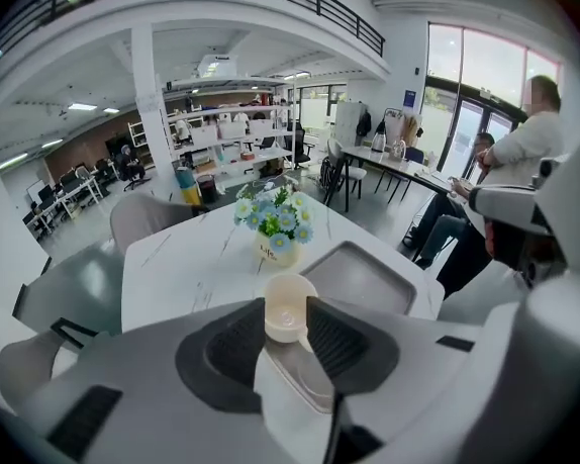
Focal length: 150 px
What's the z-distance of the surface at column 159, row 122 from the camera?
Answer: 110 cm
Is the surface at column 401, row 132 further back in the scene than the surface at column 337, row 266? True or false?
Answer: true
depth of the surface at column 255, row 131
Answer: 202 cm
